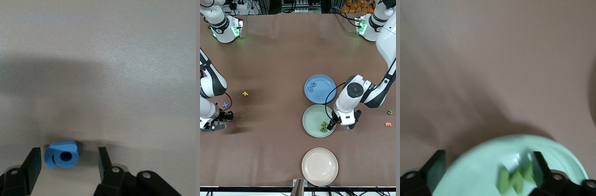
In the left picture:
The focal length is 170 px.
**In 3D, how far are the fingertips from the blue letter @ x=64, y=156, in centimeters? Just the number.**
0.7

